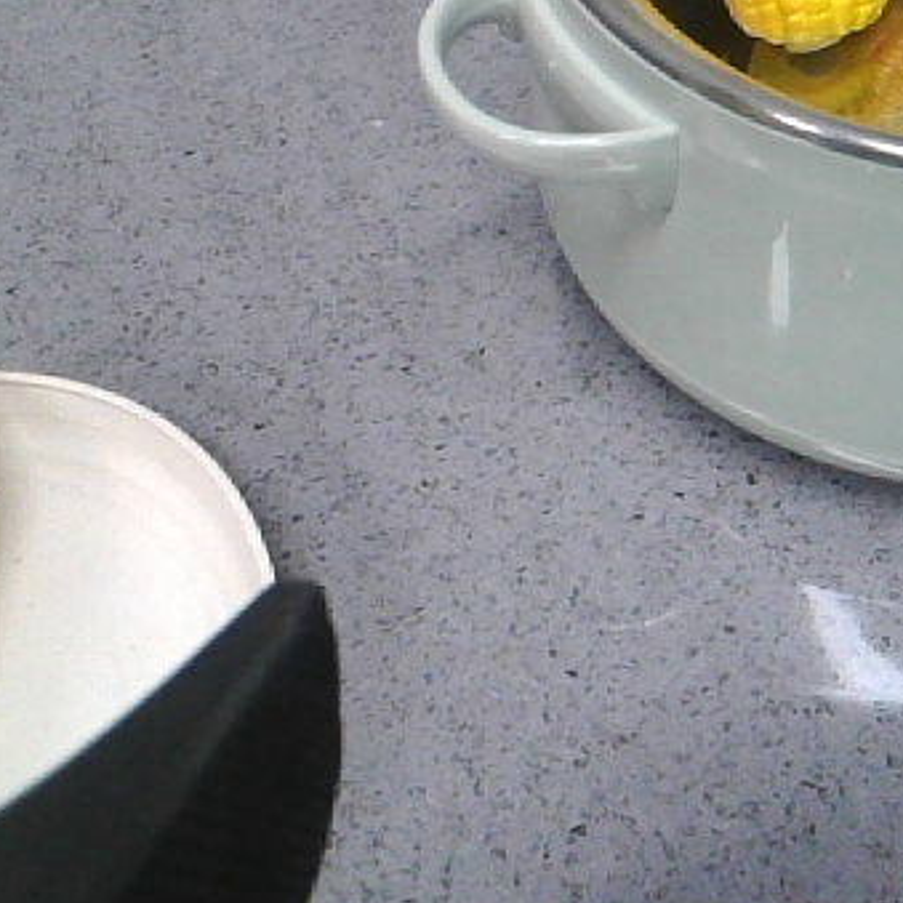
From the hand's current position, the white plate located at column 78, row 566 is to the left.
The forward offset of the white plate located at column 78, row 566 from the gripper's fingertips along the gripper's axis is 0.200 m.
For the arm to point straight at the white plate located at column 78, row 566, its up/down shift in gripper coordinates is 0.112 m down.
